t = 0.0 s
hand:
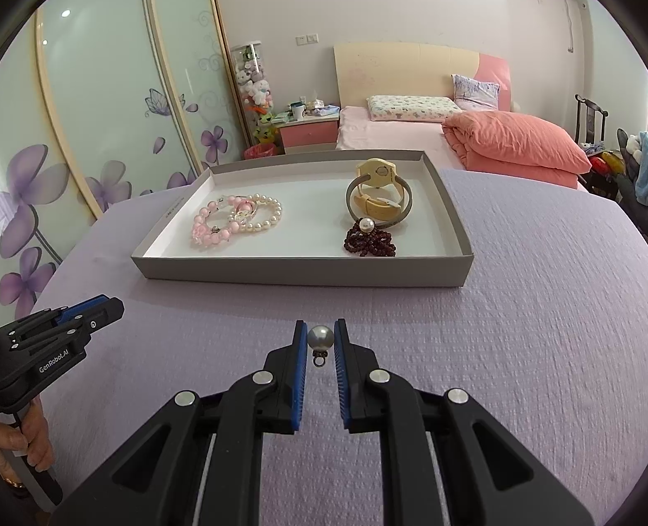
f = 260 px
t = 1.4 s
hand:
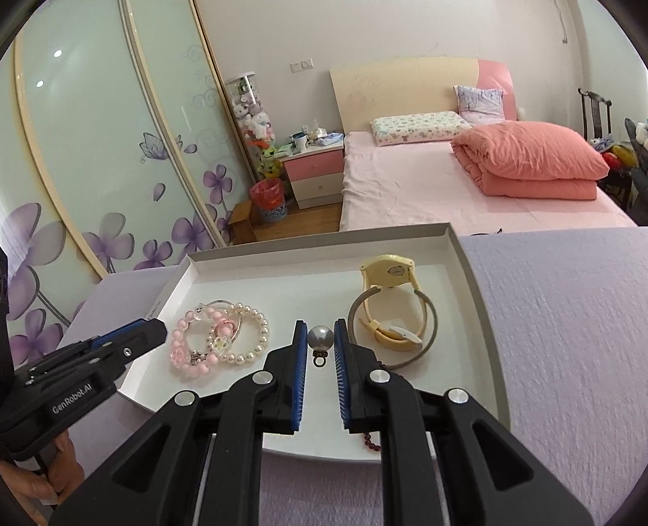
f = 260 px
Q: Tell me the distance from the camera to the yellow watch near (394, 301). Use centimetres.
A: 22.1 cm
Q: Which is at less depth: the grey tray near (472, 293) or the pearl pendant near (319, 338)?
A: the pearl pendant
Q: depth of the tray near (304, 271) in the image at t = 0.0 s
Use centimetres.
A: 19.3 cm
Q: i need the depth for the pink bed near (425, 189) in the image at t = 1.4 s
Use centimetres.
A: 96.4 cm
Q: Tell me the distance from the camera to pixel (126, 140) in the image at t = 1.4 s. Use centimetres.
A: 88.4 cm
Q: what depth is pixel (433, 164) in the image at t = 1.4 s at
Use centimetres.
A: 113.0 cm
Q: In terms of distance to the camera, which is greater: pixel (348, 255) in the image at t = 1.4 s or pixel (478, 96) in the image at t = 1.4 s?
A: pixel (478, 96) in the image at t = 1.4 s
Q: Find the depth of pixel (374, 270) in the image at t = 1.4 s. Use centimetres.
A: 21.3 cm
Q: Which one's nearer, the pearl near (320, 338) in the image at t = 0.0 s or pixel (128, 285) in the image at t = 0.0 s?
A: the pearl near (320, 338) in the image at t = 0.0 s
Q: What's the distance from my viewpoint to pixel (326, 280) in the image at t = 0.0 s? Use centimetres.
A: 19.9 cm
